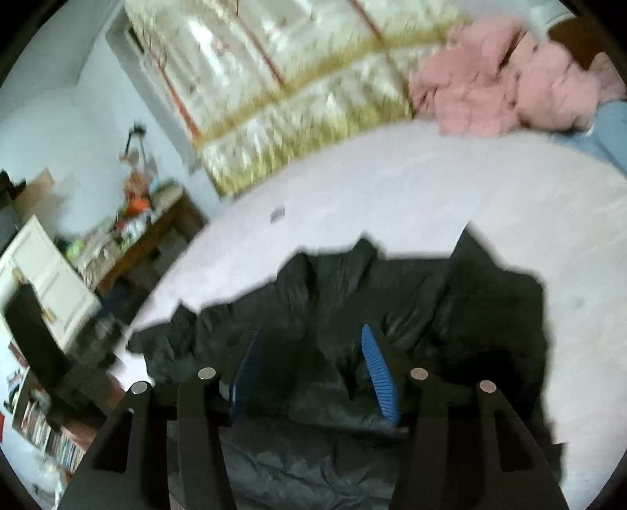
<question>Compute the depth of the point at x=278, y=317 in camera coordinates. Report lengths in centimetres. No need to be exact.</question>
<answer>Roughly 35 centimetres</answer>
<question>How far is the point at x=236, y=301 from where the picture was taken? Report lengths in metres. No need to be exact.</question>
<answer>Roughly 0.44 metres</answer>
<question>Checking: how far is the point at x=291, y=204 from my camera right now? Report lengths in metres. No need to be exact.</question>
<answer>Roughly 0.73 metres</answer>
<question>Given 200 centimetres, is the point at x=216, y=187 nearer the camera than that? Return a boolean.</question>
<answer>True</answer>
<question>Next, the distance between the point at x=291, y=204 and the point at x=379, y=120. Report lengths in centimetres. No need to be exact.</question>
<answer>Roughly 60 centimetres</answer>
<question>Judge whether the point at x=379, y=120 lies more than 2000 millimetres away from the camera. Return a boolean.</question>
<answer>False</answer>
